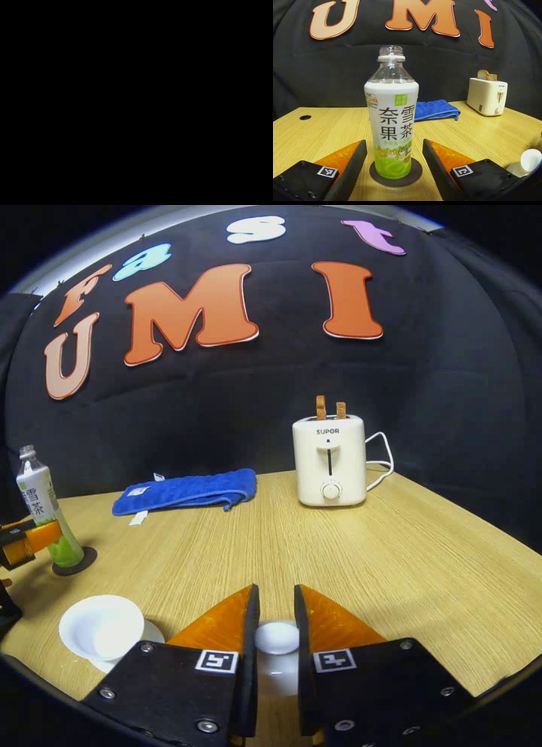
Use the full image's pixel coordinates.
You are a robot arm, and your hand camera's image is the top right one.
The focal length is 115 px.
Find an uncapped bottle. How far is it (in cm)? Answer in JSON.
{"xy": [391, 121], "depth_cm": 12.3}
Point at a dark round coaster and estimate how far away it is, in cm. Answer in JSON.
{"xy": [415, 177], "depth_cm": 14.8}
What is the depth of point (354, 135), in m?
0.294
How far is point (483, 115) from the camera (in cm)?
41.2
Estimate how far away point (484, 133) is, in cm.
27.2
